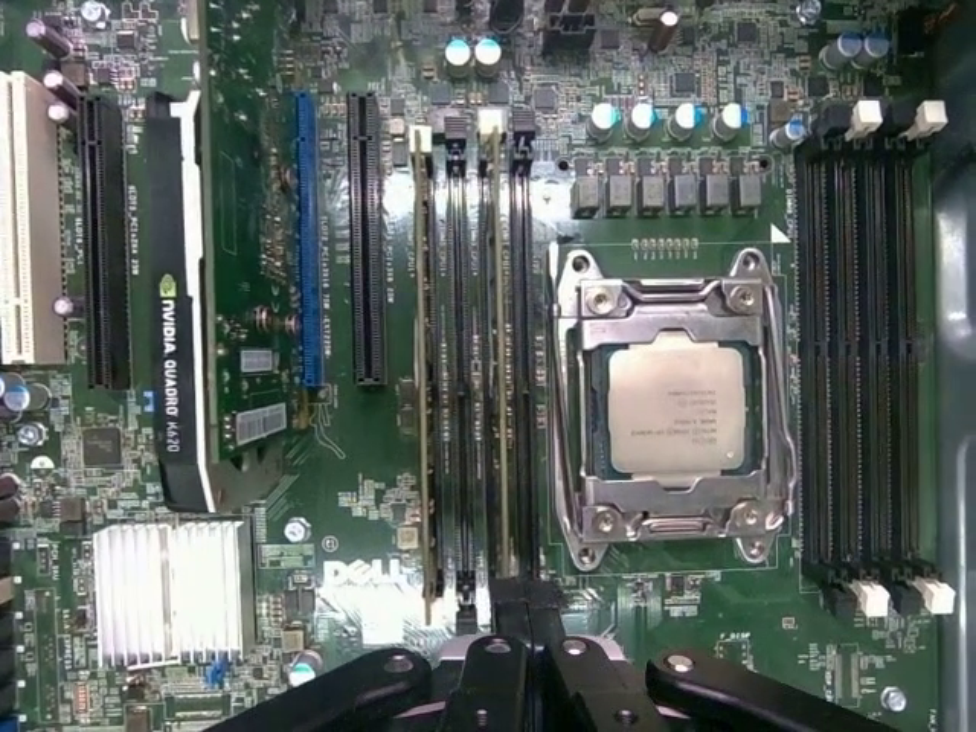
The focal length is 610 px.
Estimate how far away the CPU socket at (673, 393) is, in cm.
19.2
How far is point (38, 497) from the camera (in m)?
0.191
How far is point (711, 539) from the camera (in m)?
0.197
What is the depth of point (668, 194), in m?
0.195
